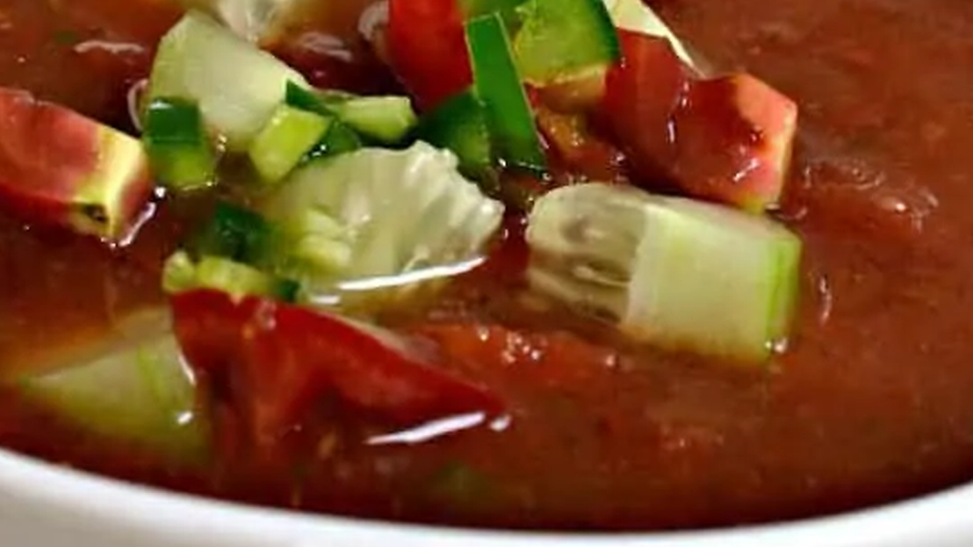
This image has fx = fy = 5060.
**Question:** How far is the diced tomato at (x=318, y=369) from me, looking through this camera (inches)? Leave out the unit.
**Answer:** 15.6

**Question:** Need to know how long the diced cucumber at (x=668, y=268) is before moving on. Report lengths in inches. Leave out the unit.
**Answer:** 0.9

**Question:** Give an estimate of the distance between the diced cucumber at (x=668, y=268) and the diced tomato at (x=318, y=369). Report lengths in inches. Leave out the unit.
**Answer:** 1.2

